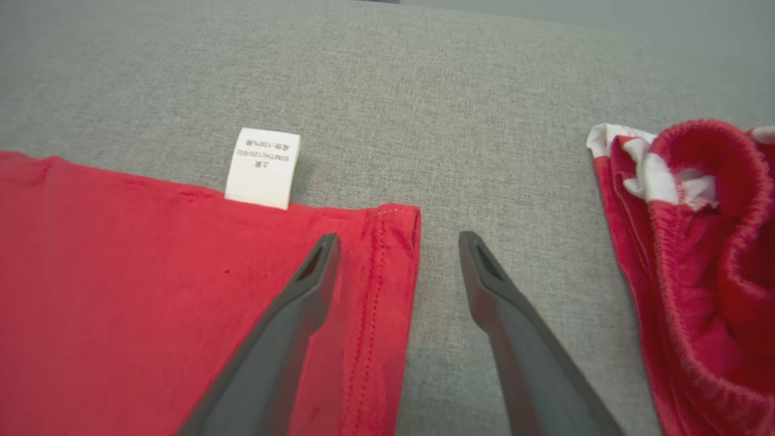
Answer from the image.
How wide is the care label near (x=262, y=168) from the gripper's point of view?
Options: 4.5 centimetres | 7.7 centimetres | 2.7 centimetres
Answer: 2.7 centimetres
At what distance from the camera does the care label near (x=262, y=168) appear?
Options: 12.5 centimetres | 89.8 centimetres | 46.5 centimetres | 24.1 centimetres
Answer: 12.5 centimetres
